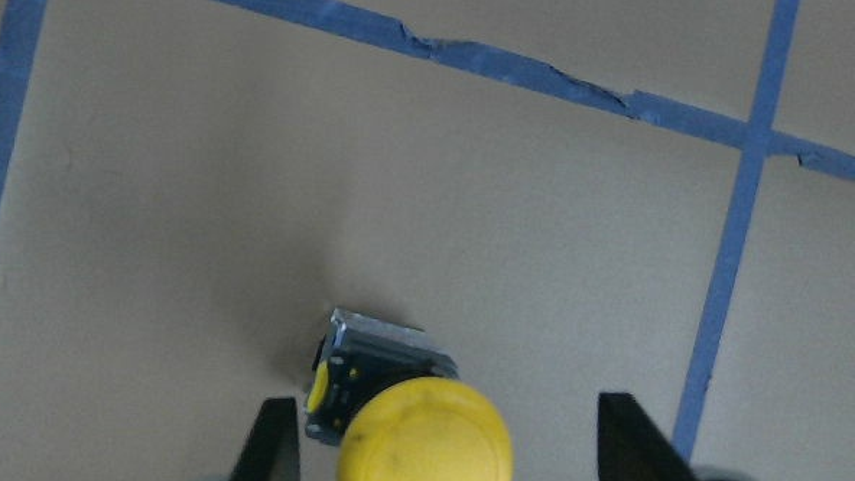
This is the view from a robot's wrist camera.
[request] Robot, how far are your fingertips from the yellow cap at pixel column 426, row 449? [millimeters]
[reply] about 23 millimetres
